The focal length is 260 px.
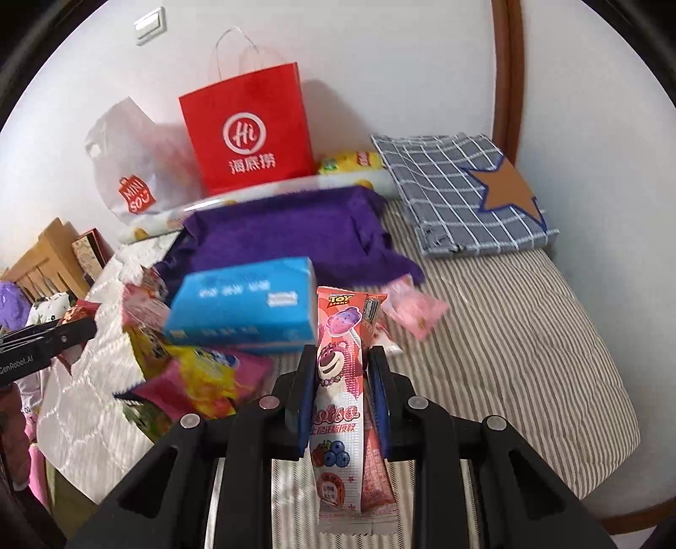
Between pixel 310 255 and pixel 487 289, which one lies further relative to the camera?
pixel 310 255

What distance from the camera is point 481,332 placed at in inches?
9.76

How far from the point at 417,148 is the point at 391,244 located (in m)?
0.27

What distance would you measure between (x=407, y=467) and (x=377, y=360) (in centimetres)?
14.2

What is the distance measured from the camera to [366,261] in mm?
287

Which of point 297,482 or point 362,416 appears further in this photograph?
point 297,482

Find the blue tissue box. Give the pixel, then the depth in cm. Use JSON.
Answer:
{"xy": [245, 302], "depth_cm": 22.7}

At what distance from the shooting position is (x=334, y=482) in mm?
72

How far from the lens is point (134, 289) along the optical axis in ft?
0.79

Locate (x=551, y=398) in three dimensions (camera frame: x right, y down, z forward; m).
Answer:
(0.209, 0.112, 0.181)

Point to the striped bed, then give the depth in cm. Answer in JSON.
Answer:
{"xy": [528, 338], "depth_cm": 23.3}

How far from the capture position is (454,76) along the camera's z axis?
1.322 feet

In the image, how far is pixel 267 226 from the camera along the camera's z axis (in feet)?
1.37

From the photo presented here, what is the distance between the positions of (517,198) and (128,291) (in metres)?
0.60

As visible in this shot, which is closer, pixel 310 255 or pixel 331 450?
pixel 331 450

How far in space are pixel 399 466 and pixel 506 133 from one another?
0.69m

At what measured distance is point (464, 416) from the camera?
0.623 ft

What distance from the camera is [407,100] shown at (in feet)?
1.50

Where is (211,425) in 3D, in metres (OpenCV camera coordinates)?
(-0.041, 0.043, 0.065)

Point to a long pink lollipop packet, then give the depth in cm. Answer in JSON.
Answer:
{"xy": [338, 393], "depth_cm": 9.1}
